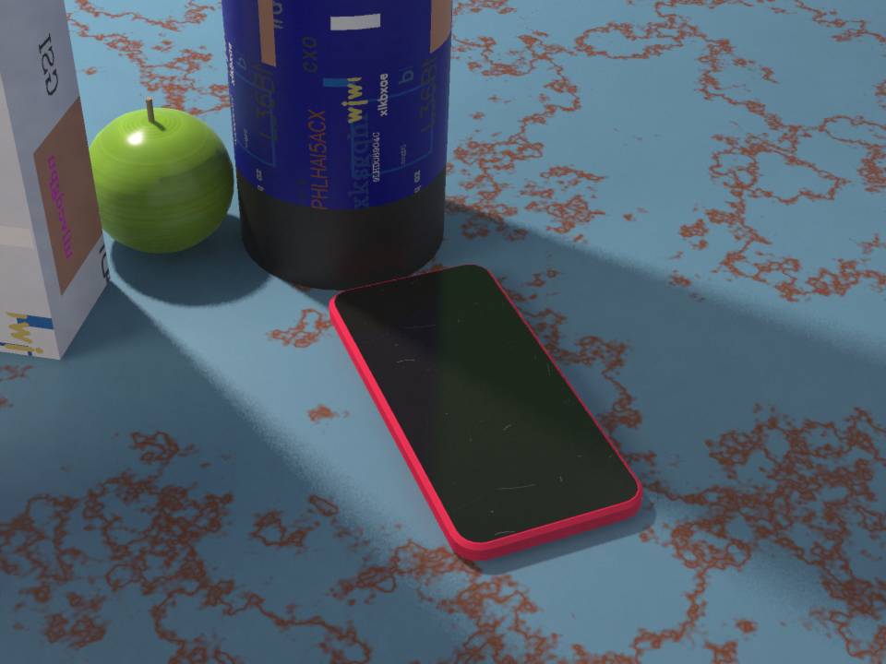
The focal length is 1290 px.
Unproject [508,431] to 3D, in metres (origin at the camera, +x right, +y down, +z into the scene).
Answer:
(0.023, 0.035, 0.457)

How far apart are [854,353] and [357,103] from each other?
0.217 meters

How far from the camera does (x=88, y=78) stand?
0.658 meters

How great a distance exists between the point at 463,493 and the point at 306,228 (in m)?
0.138

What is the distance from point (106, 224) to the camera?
521mm

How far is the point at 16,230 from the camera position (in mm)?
453

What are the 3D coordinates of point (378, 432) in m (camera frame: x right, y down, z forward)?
(-0.023, 0.036, 0.466)

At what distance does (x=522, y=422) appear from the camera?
460 mm

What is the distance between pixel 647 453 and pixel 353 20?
7.29 inches

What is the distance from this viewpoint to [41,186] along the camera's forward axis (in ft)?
1.487

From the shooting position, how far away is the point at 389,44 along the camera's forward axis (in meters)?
0.465

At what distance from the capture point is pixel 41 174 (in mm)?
453

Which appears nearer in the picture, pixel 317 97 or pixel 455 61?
pixel 317 97

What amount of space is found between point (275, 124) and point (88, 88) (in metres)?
0.206

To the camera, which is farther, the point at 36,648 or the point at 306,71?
the point at 306,71

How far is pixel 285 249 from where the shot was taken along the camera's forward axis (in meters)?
0.522

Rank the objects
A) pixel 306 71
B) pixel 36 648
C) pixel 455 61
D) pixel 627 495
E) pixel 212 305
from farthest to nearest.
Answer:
pixel 455 61, pixel 212 305, pixel 306 71, pixel 627 495, pixel 36 648
